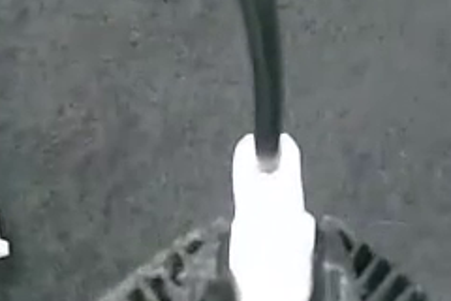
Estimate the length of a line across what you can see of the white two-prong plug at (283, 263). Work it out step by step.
Real size: about 1.2 cm
Edges: (230, 263), (312, 263)
Size in pixels = 312 - 230 = 82 px
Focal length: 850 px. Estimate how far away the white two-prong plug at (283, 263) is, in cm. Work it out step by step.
Depth = focal length * real size / size in pixels = 850 * 1.2 / 82 = 12.4 cm
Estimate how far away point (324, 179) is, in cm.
21.7
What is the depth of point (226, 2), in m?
0.23
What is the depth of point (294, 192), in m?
0.12
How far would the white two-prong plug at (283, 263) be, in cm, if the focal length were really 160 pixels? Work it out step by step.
Depth = focal length * real size / size in pixels = 160 * 1.2 / 82 = 2.3 cm
